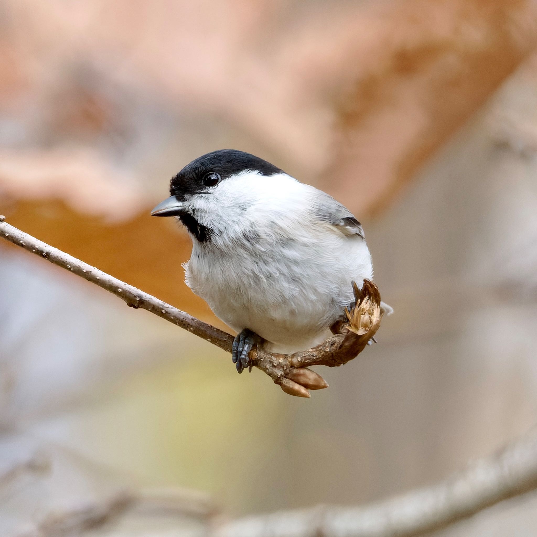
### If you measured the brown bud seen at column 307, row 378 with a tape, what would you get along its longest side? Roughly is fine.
1cm

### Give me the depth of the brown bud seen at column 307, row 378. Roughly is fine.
22cm

